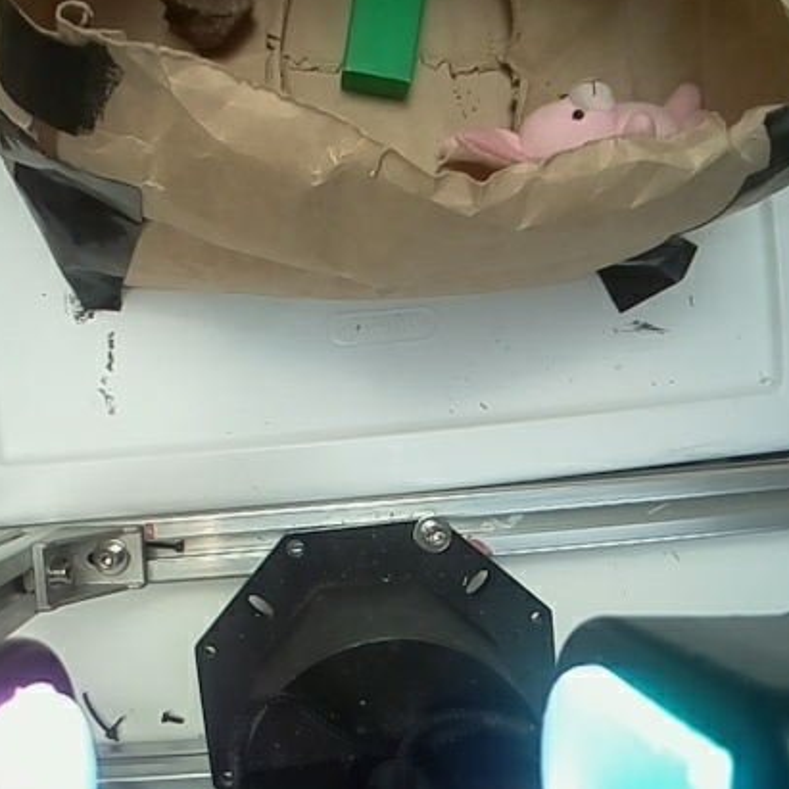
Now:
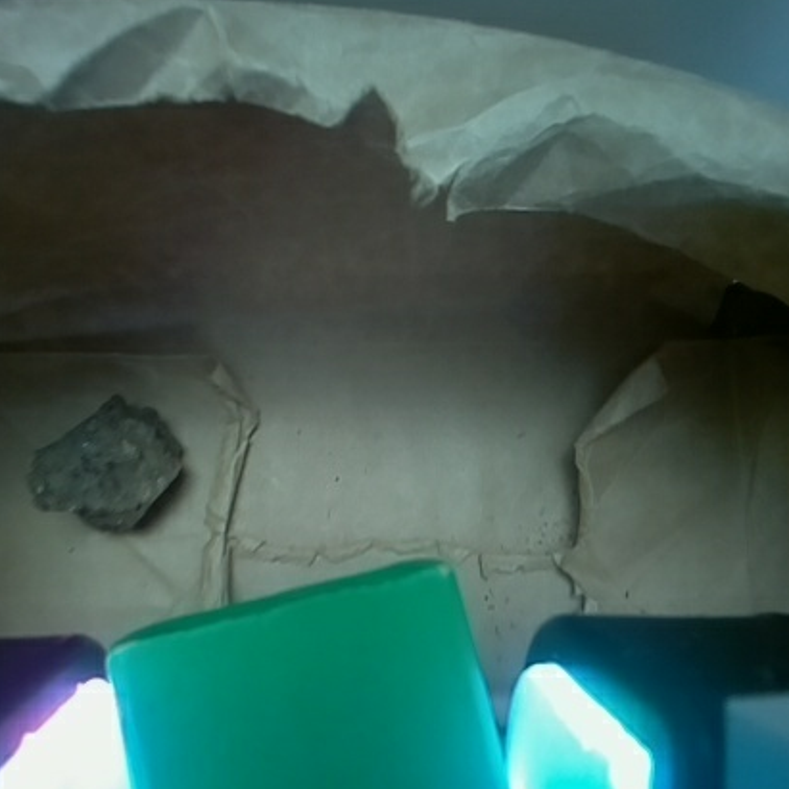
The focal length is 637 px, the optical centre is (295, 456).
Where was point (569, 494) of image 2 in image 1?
[506, 17]
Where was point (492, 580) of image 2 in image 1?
[458, 79]
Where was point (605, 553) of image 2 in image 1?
[530, 51]
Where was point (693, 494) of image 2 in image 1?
[588, 15]
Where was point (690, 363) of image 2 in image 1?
out of view
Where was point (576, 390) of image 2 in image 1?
out of view
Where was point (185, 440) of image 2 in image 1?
out of view
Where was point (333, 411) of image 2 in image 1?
out of view
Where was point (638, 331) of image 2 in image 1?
out of view
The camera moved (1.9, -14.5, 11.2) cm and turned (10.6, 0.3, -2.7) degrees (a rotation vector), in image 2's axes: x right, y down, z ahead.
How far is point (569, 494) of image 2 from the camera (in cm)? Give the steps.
Match in image 1: (506, 17)
Lens distortion: too large to triangulate
Depth ≈ 18.1 cm
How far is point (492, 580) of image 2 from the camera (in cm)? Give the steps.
Match in image 1: (458, 79)
Lens distortion: too large to triangulate
Depth ≈ 18.0 cm
